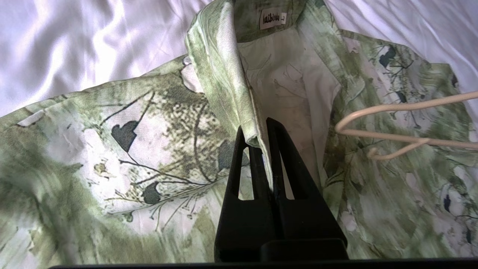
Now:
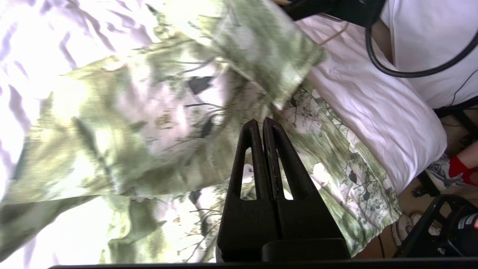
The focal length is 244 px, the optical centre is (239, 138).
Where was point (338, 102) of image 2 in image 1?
out of view
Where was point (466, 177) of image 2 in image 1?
out of view
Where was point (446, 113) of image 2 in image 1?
out of view
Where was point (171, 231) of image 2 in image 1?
out of view
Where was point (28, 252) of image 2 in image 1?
out of view
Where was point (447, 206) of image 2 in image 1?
out of view
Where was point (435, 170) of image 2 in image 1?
out of view
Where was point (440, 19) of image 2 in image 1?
out of view
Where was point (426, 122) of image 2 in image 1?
out of view
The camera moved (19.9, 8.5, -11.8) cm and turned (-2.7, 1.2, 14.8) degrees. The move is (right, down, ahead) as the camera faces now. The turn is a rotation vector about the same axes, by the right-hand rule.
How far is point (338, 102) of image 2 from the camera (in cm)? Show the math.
In image 1: out of view, so can't triangulate
Estimated depth ≈ 48.2 cm
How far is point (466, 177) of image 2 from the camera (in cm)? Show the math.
In image 1: out of view, so can't triangulate
Estimated depth ≈ 114.1 cm
